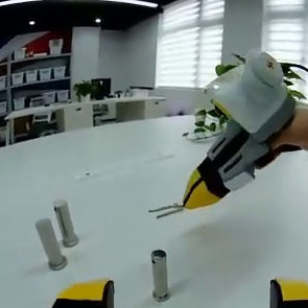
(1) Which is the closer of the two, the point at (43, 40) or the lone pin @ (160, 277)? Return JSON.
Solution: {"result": "lone pin @ (160, 277)"}
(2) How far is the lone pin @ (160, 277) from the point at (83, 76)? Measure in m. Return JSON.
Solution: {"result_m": 5.43}
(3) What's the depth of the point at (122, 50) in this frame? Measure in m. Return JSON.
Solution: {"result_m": 5.35}
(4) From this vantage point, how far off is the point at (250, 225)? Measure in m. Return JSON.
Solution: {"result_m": 0.31}
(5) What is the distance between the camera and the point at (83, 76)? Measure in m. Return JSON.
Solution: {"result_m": 4.94}
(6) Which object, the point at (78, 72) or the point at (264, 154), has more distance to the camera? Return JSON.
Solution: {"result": "point at (78, 72)"}
